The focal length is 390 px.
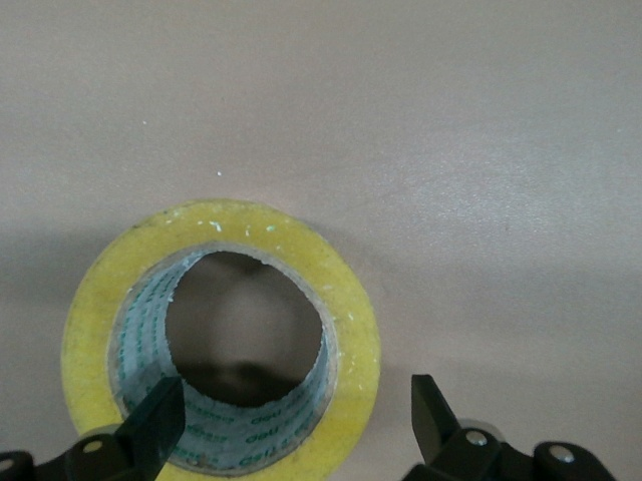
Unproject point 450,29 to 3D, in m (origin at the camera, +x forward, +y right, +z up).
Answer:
(0.175, 0.058, 0.097)

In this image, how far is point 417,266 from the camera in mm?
178

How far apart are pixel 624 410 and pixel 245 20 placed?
0.252 m

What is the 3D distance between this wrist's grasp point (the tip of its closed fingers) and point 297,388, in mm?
15

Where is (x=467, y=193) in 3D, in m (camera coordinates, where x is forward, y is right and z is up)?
(0.178, 0.066, 0.022)

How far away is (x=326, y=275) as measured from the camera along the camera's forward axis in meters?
0.133

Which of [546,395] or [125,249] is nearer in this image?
[125,249]

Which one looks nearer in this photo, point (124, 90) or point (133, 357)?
point (133, 357)

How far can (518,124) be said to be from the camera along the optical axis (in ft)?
0.582

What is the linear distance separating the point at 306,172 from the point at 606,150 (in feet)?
0.459

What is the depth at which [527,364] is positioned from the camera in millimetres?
180

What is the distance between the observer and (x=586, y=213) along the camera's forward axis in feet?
0.589

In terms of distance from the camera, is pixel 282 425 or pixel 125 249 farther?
pixel 282 425

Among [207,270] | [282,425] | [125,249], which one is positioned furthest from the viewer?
[207,270]

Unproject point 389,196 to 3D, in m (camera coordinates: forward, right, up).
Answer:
(0.177, 0.030, 0.021)

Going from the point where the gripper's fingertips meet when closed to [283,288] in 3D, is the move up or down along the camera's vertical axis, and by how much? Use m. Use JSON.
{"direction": "up", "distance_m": 0.039}

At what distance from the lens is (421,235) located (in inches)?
6.99

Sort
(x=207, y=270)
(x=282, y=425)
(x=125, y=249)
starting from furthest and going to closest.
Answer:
(x=207, y=270) > (x=282, y=425) > (x=125, y=249)

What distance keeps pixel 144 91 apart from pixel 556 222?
19.7 cm

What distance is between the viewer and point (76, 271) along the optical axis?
6.80 inches

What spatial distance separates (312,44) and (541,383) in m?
0.189

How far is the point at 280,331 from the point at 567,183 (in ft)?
0.490

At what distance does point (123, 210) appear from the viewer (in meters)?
0.173

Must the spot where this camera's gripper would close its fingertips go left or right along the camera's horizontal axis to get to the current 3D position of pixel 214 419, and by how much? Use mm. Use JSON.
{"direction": "left", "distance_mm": 36}

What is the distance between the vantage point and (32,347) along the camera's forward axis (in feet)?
0.566

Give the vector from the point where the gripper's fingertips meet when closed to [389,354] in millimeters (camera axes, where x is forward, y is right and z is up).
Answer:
(14, 41, 8)

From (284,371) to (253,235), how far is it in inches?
3.03
